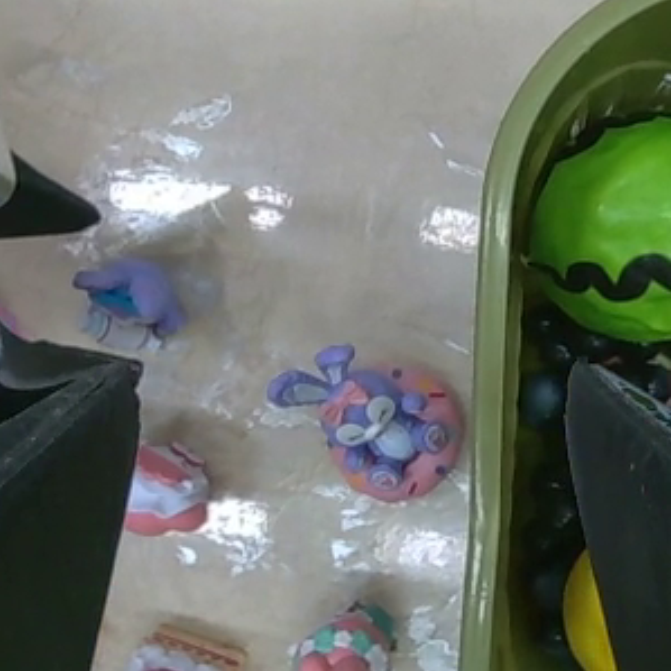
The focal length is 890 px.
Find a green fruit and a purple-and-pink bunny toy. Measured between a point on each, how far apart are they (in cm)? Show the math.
Green fruit: at (649, 241), depth ≈ 27.6 cm
Purple-and-pink bunny toy: at (371, 414), depth ≈ 37.8 cm
Gap across the image ≈ 11.0 cm
Depth gap = 37.8 - 27.6 = 10.2 cm
Distance = sqrt(gap across the image^2 + depth gap^2) = sqrt(11.0^2 + 10.2^2) = 15.0 cm
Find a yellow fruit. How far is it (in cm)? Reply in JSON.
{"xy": [586, 627], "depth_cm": 29.8}
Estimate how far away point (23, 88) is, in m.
0.465
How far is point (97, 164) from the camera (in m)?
0.455
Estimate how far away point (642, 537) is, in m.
0.108
